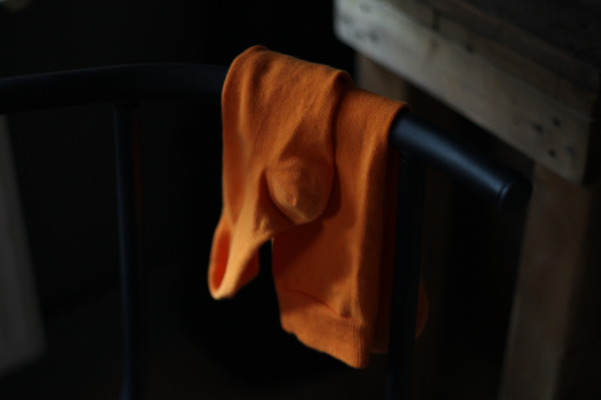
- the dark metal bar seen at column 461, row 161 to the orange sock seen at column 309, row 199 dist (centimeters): 13.1
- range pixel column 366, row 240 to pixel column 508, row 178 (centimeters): 14.7
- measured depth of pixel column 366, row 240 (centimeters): 69.3
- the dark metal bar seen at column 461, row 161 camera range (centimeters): 60.0
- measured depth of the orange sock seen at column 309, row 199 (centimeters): 68.8
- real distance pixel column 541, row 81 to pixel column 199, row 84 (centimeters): 37.2
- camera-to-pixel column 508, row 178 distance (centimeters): 57.6
